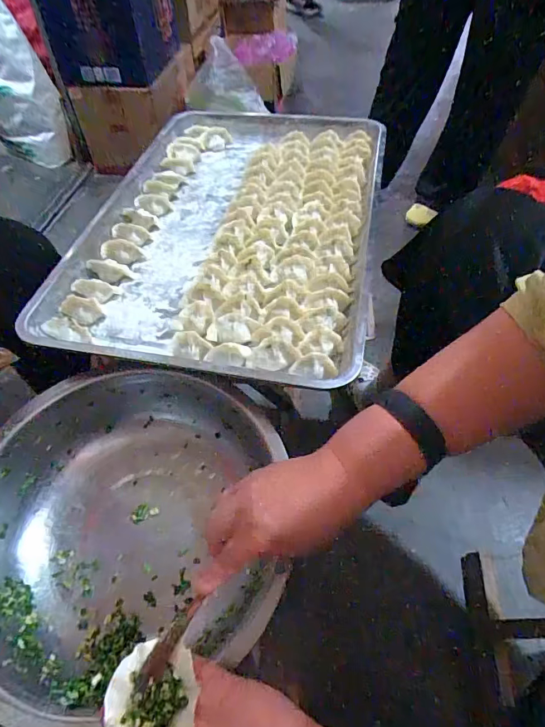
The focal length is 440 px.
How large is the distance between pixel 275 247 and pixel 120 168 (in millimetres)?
1276

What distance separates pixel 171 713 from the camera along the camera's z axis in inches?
12.10

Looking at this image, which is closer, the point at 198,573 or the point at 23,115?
the point at 198,573

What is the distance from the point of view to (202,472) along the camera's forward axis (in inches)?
21.84

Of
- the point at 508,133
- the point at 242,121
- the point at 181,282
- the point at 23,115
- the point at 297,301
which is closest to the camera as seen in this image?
the point at 297,301

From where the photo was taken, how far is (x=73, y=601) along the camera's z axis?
48.2 centimetres

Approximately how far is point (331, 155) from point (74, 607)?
0.740m

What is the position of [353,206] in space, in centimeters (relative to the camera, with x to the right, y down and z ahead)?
(12.1, -23.5, 65.9)

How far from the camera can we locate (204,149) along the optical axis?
2.643 ft

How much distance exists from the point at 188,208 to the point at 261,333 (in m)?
0.319

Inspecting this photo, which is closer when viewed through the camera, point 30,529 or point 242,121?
point 30,529

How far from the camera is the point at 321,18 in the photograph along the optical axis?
2.141m

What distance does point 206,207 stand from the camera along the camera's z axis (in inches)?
28.56

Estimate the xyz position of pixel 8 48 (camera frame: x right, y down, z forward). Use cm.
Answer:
(-85.8, -102.3, 143.2)

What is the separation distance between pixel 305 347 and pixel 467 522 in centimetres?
53.4

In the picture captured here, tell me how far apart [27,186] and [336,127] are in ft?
3.599

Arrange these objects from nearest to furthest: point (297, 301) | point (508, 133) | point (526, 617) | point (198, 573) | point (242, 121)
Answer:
1. point (198, 573)
2. point (297, 301)
3. point (526, 617)
4. point (242, 121)
5. point (508, 133)

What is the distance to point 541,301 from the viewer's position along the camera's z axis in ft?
1.095

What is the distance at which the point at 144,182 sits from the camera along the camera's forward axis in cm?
71.6

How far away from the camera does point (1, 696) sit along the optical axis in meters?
0.360

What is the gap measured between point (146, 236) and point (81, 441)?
1.025 ft

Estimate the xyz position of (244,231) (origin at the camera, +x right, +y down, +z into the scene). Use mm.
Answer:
(-41, -193, 645)

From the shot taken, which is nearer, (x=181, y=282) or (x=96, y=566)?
(x=96, y=566)
